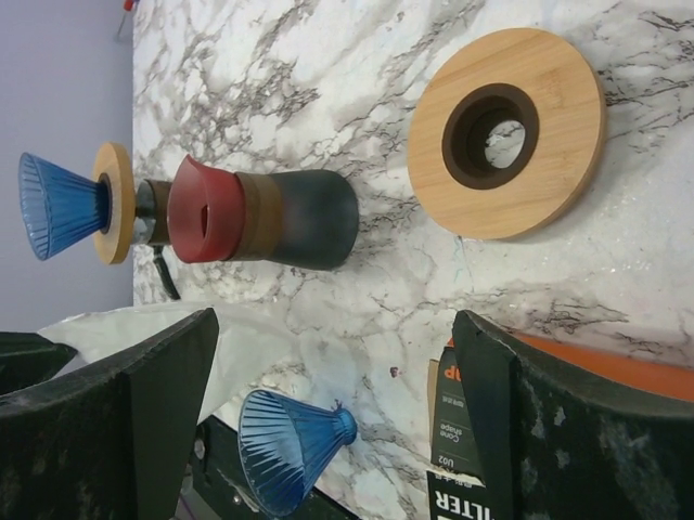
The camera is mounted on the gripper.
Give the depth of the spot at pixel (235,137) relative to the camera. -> 20.1 inches.
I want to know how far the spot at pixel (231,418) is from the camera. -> 21.2 inches.
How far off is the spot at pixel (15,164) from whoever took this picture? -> 28.5 inches.
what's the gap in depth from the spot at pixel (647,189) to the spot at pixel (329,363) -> 7.2 inches.
